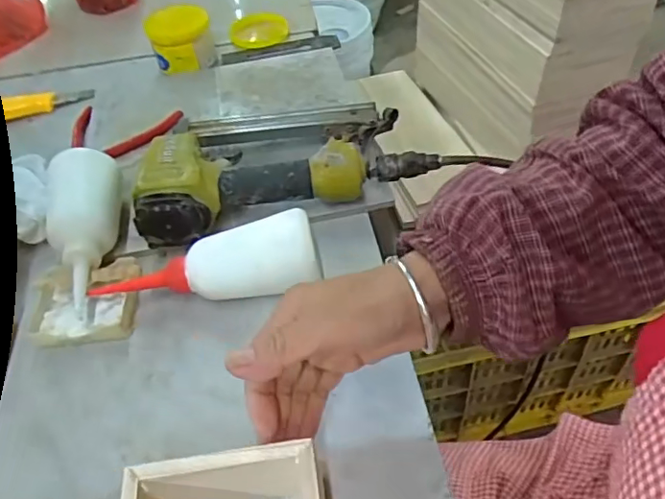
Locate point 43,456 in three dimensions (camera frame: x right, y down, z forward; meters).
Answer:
(-0.197, 0.141, 0.368)

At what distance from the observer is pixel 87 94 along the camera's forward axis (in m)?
0.673

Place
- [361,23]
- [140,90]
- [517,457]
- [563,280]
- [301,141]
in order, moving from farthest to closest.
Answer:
[361,23] → [140,90] → [301,141] → [517,457] → [563,280]

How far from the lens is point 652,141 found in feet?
0.934

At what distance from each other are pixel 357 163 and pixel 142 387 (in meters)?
0.246

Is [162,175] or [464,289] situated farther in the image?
[162,175]

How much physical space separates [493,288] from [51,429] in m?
0.318

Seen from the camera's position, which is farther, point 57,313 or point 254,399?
point 57,313

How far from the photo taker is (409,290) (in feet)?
0.927

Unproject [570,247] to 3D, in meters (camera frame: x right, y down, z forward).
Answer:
(0.131, -0.001, 0.298)

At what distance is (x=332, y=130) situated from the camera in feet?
1.746

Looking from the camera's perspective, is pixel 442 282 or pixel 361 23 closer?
pixel 442 282

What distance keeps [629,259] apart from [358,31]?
1.204 meters

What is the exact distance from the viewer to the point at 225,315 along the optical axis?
17.02 inches

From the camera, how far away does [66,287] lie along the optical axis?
450mm

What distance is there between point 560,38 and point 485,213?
28.8 cm

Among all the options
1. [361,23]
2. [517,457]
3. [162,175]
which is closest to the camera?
[517,457]

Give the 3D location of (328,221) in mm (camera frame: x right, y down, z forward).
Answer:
(-4, -26, 497)

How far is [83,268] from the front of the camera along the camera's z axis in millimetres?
429

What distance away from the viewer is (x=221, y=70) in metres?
0.673

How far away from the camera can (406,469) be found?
1.093 feet

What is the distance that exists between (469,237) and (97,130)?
18.91 inches

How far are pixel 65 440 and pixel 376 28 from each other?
6.494 ft
